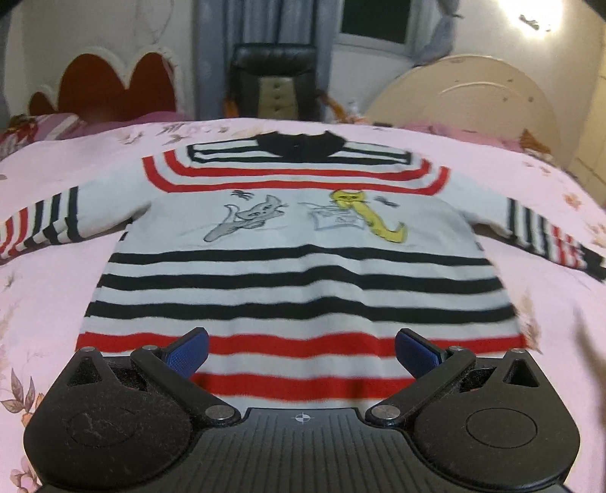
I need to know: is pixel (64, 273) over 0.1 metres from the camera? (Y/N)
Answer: Y
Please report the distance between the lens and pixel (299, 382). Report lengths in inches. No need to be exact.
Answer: approximately 7 inches
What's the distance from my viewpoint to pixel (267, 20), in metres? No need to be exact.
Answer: approximately 1.12 metres
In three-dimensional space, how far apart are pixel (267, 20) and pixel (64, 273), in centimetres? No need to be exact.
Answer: approximately 160 centimetres
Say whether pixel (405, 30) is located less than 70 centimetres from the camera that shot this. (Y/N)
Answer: N
